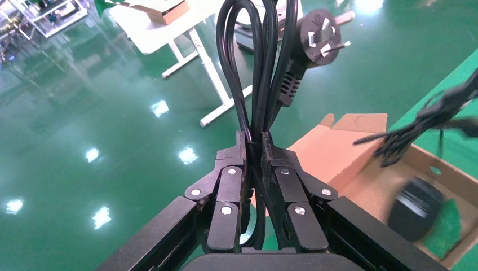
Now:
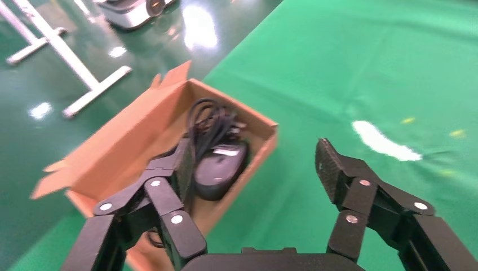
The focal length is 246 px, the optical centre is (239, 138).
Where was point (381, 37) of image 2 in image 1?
out of view
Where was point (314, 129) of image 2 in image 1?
out of view
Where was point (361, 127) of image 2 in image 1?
out of view
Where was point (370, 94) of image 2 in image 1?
out of view
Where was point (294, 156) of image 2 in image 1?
out of view
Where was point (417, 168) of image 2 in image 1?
out of view
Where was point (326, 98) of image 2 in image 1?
out of view
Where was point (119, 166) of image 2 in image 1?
hidden
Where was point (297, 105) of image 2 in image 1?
out of view
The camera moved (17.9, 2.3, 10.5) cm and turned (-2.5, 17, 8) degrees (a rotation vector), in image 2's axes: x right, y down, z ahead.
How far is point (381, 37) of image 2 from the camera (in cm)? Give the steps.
Match in image 1: out of view, so can't triangulate
Depth ≈ 47.4 cm
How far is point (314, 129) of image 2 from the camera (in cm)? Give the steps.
Match in image 1: out of view, so can't triangulate
Depth ≈ 38.5 cm
